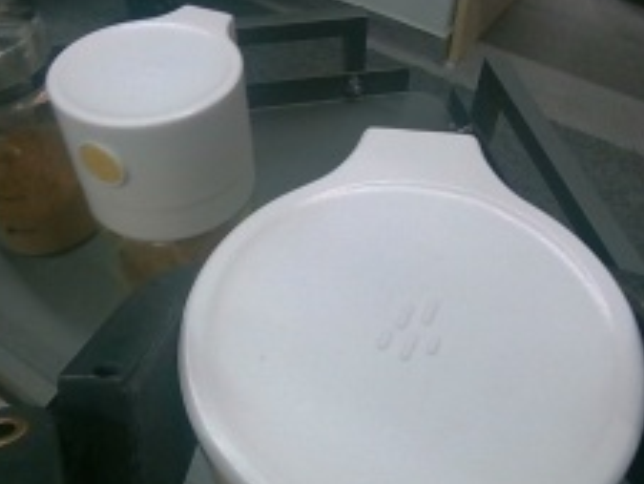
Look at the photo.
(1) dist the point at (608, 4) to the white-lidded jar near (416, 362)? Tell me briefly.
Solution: About 232.2 centimeters.
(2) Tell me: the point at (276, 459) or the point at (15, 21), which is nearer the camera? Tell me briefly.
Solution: The point at (276, 459), by the look of it.
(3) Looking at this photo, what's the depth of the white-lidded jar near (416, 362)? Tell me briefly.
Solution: Roughly 7.8 centimeters.
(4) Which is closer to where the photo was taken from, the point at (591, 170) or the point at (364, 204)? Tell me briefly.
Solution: Going with the point at (364, 204).
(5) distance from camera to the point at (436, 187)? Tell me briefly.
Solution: Maybe 10.2 centimeters.
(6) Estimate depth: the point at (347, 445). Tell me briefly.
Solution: The point at (347, 445) sits about 7.1 centimeters away.
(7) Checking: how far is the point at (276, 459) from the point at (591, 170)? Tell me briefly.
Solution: Around 161.9 centimeters, point to point.
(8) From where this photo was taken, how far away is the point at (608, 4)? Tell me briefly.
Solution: The depth is 204.8 centimeters.
